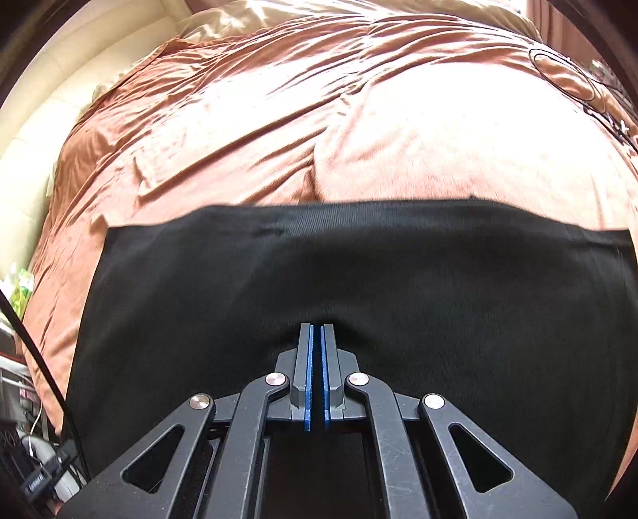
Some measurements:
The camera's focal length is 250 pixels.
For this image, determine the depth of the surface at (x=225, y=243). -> It's roughly 5.8 in from the lens.
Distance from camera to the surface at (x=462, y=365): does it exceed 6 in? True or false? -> False.
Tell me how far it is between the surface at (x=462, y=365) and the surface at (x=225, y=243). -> Approximately 5.7 in.
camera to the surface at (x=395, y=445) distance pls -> The camera is 1.9 in from the surface at (x=395, y=445).
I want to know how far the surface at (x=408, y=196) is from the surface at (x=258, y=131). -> It comes to 6.3 in.
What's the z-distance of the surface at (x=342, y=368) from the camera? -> That's 3.3 in.
